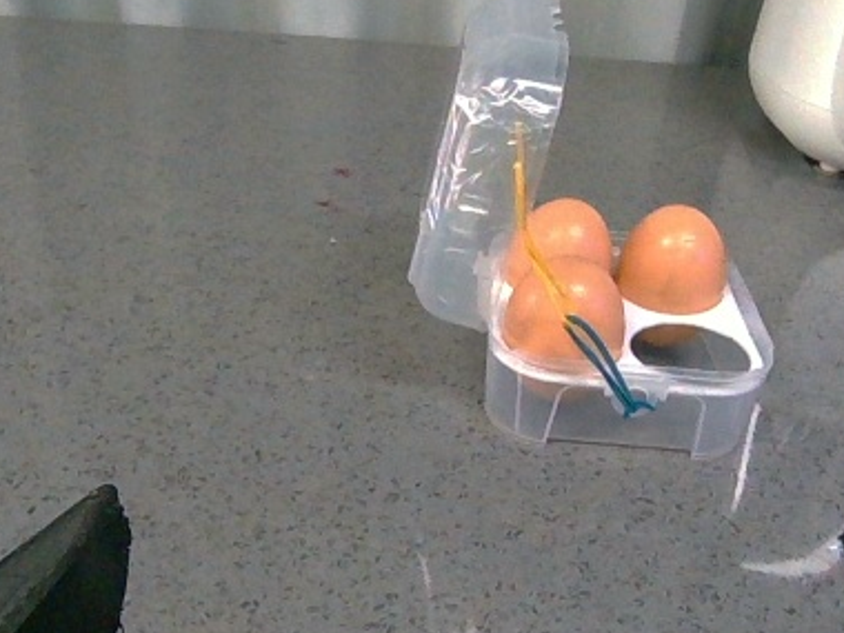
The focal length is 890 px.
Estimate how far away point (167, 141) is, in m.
0.543
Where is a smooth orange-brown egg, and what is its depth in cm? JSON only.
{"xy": [674, 252], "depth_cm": 33.1}
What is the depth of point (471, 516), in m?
0.284
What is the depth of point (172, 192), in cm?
48.0
